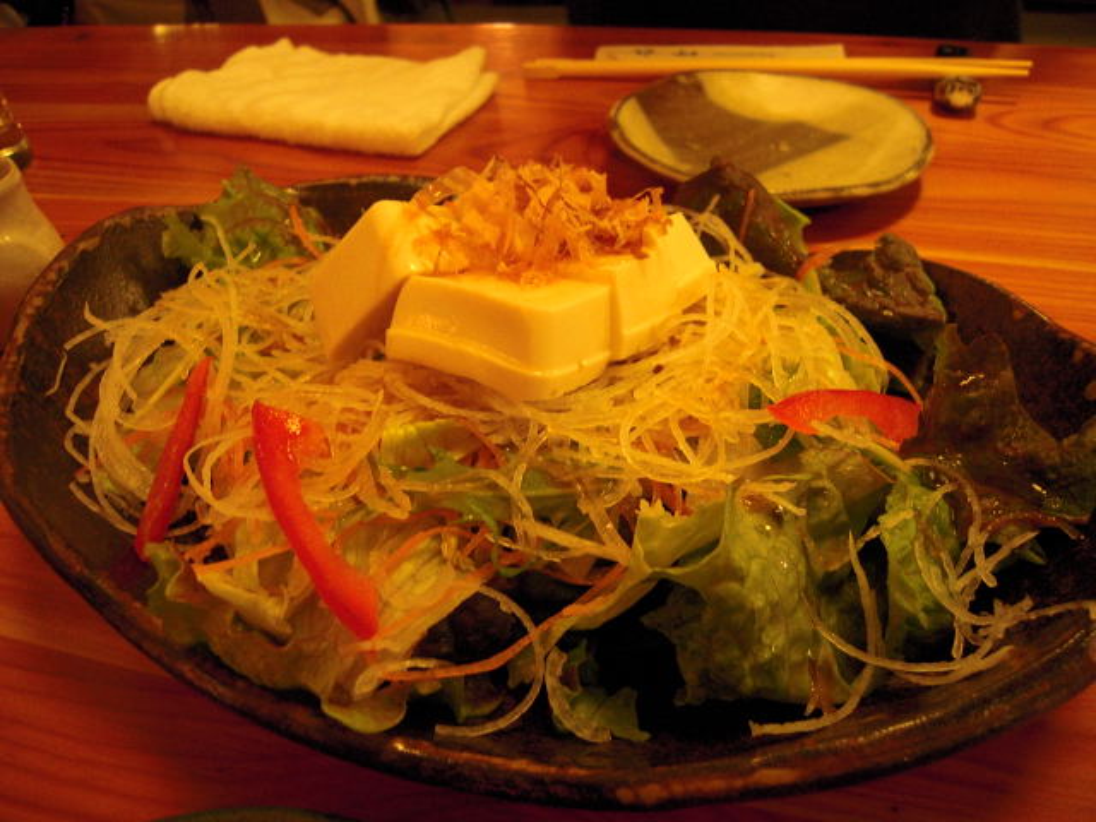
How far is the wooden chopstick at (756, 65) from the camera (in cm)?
43.2
